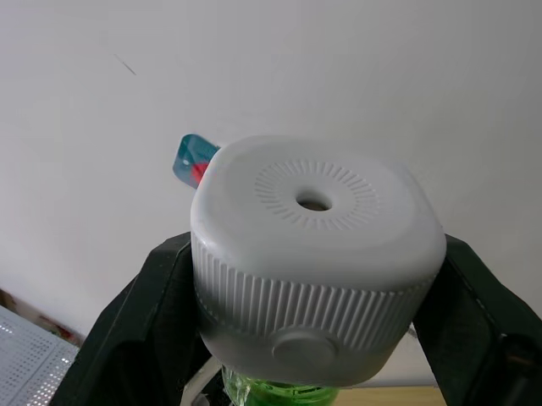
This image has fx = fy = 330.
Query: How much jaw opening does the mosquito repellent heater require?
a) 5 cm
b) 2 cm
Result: a) 5 cm
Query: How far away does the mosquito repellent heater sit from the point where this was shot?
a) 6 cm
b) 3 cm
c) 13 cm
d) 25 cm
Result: a) 6 cm
